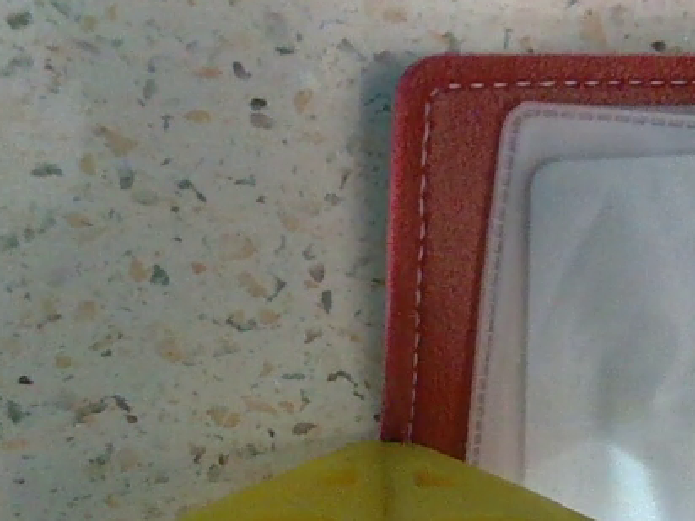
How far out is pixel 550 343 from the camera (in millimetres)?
87

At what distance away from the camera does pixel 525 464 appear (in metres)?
0.092

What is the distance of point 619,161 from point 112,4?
6.2 cm

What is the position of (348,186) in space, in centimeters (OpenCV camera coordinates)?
(0.0, -0.9, 8.1)

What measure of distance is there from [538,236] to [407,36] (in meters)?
0.030

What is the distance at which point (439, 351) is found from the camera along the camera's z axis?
0.086m

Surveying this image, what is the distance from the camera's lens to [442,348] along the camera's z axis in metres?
0.086

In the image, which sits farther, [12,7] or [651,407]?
[651,407]

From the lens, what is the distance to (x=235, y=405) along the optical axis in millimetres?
87

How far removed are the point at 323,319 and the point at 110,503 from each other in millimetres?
37

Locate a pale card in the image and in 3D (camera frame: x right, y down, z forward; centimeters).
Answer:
(682,322), at (4.6, 0.9, 8.8)

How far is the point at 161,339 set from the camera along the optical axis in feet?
0.270

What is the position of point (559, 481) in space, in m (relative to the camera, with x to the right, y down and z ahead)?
(0.030, 0.032, 0.094)

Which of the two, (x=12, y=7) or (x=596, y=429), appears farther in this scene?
(x=596, y=429)

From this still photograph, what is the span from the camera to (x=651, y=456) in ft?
0.309

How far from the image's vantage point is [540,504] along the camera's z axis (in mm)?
71

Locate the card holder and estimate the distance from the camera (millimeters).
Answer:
(444,255), 81 millimeters

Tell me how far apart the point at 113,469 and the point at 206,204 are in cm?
3.7
